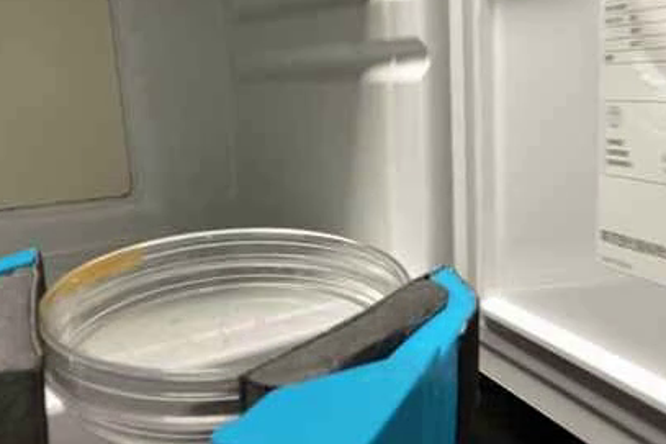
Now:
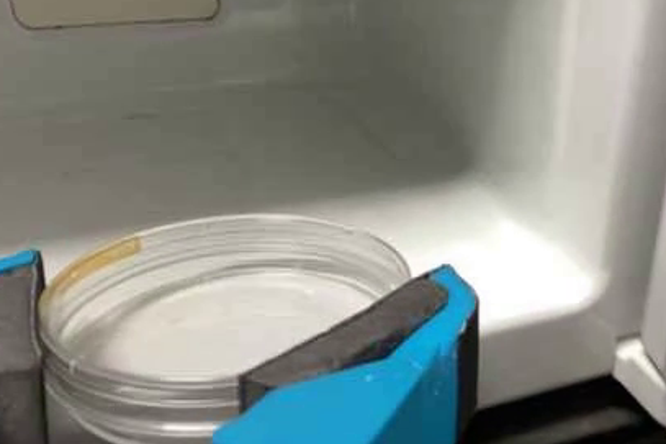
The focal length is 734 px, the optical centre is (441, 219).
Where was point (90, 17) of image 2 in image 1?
[35, 200]
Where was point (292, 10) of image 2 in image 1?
[187, 186]
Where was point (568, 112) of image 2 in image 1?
[396, 211]
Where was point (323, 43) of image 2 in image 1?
[210, 208]
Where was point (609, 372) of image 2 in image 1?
hidden
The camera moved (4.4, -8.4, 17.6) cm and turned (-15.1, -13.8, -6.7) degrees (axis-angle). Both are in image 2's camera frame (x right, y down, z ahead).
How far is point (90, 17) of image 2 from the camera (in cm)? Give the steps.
Match in image 1: (35, 200)
Lens distortion: small
Corrected for the turn = (35, 200) rotated by (15.1, 13.8, 6.7) degrees = (245, -24)
Shift in x = 245 - 90 = 155 px
Pixels from centre = 245 - 441 = -196 px
Depth = (focal length · move right - pixels from centre · move ahead) / shift = (734 · 4.4 - (-196) · 17.6) / 155 = (3229.6 - (-3449.6)) / 155 = 6679.2 / 155 = 43.1 cm
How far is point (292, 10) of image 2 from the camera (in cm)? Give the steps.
Match in image 1: (187, 186)
Lens distortion: small
Corrected for the turn = (187, 186) rotated by (15.1, 13.8, 6.7) degrees = (383, -28)
Shift in x = 383 - 292 = 91 px
Pixels from centre = 383 - 441 = -58 px
Depth = (focal length · move right - pixels from centre · move ahead) / shift = (734 · 4.4 - (-58) · 17.6) / 91 = (3229.6 - (-1020.8)) / 91 = 4250.4 / 91 = 46.7 cm
